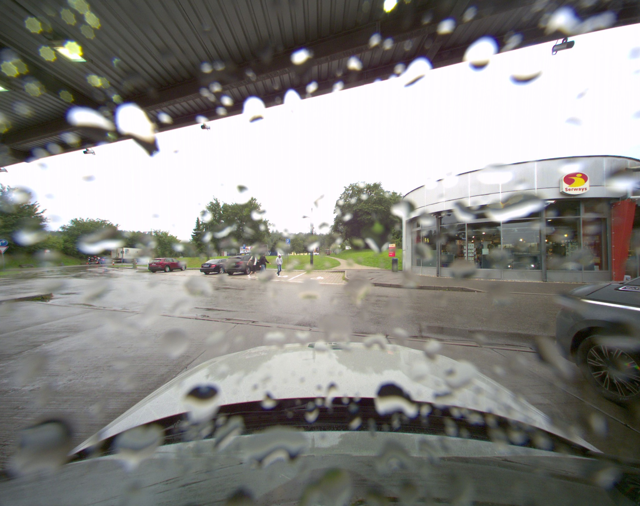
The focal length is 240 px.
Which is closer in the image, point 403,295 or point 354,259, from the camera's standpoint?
point 403,295

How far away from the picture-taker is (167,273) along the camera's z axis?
25.3 meters

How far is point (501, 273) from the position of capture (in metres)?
11.6

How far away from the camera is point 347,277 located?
13769 mm

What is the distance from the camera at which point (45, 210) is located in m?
41.8

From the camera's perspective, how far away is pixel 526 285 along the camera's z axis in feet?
32.8

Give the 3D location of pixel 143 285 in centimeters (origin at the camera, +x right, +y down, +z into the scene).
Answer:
(-985, 183, 1302)

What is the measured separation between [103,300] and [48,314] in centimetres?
211

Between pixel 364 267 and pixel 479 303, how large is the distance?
1448 cm

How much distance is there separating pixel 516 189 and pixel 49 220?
67508 millimetres

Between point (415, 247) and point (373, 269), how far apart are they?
3674 millimetres

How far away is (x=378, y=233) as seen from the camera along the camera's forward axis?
4166cm

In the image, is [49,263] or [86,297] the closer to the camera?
[86,297]

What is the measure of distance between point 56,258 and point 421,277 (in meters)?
68.5

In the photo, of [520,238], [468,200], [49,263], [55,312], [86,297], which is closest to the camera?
[55,312]

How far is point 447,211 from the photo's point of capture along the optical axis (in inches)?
530

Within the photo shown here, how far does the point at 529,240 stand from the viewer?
19.5 meters

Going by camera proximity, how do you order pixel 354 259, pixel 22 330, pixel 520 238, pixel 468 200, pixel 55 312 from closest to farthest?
pixel 22 330, pixel 55 312, pixel 468 200, pixel 520 238, pixel 354 259

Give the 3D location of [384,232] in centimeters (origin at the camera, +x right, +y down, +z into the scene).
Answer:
(1037, -333, 4140)

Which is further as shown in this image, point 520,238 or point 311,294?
point 520,238

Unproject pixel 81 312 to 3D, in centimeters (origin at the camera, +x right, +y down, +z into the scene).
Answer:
(-658, 164, 649)

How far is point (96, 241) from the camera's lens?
183 feet

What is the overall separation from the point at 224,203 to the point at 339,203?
24622 mm
